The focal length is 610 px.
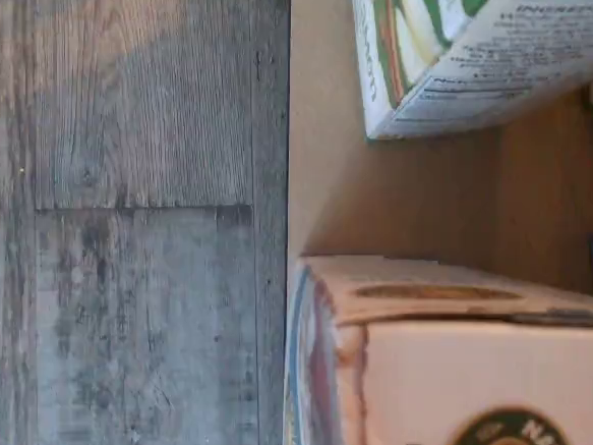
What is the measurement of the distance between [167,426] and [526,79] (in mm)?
293

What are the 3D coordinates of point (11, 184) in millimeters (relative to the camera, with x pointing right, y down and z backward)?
(-173, -23, -377)

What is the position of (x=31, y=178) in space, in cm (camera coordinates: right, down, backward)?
(-16.1, -2.6, -37.7)

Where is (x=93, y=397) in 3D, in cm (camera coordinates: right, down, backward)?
(-12.2, 10.5, -37.2)

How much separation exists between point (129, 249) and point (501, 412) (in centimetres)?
31.1

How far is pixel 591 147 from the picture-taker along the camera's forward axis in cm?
28.8

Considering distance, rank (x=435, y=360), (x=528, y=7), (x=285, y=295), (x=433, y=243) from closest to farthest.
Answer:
(x=435, y=360) < (x=528, y=7) < (x=433, y=243) < (x=285, y=295)

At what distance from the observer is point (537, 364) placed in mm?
91

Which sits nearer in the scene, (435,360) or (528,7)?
(435,360)

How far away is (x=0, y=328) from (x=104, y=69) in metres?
0.17

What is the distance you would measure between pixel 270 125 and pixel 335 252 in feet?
0.38

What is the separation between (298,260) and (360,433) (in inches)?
7.62

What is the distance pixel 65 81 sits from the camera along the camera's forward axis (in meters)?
0.38

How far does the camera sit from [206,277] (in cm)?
37.1

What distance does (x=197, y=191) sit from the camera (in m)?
0.37

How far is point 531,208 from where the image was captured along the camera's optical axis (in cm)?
28.7

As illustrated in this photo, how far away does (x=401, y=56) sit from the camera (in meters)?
0.18

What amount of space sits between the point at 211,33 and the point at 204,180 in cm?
9.0

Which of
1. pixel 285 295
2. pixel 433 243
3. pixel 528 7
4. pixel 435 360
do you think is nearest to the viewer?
pixel 435 360

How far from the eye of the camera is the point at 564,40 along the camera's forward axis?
13.5 centimetres

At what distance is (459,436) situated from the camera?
3.61 inches

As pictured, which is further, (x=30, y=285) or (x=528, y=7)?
(x=30, y=285)

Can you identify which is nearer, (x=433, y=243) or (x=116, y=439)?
(x=433, y=243)
